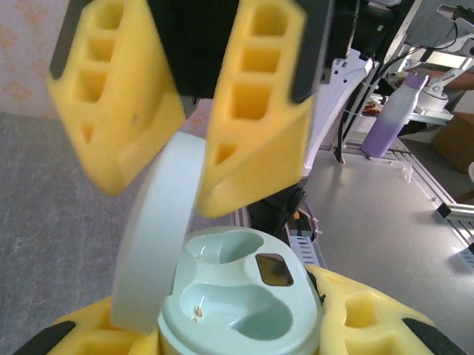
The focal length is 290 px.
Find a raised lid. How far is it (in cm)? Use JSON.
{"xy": [159, 222], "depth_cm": 5.1}
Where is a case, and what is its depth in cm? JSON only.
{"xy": [244, 296], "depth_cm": 7.5}
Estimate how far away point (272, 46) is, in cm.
7.7
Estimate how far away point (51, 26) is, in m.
0.603
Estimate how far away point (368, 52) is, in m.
0.392
